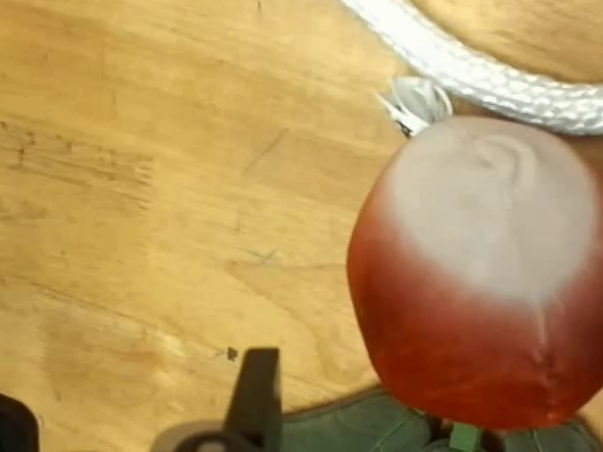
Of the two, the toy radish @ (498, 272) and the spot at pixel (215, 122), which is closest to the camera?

The toy radish @ (498, 272)

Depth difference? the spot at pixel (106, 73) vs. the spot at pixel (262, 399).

13.9 cm

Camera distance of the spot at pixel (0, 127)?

29.9 cm

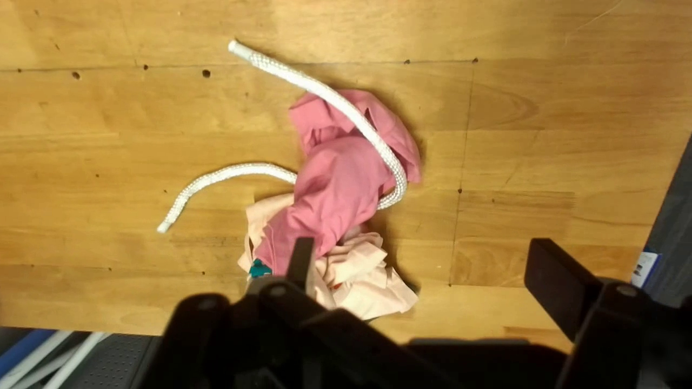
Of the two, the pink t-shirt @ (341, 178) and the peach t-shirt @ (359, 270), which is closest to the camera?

The pink t-shirt

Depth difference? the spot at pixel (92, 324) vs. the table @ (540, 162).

24.7 cm

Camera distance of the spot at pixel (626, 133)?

41.6 cm

